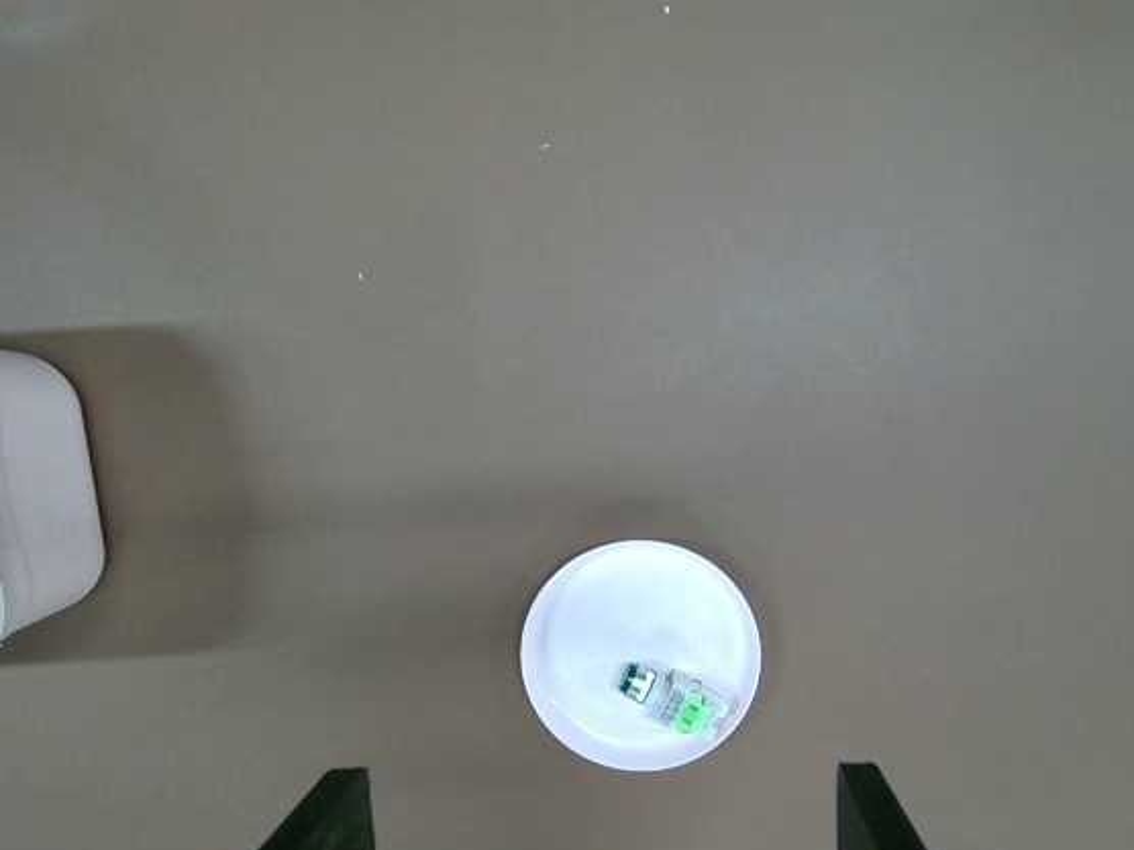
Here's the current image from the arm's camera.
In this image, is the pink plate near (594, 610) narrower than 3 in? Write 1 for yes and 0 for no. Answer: 0
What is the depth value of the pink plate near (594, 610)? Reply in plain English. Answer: Seen from the camera, the pink plate near (594, 610) lies at a depth of 60.5 cm.
